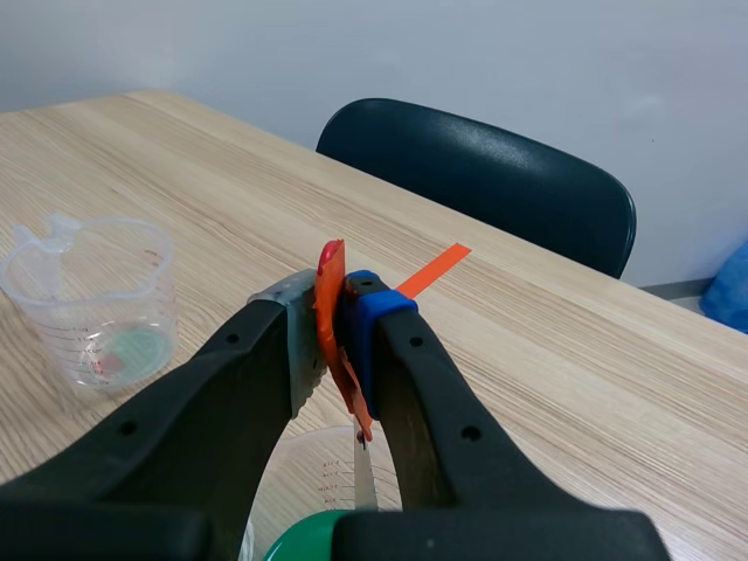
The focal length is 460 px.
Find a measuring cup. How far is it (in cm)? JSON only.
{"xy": [99, 304], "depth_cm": 25.8}
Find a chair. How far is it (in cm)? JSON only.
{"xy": [492, 174], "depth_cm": 57.8}
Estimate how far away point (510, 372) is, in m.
0.36
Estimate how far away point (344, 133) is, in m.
0.65
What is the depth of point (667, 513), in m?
0.28
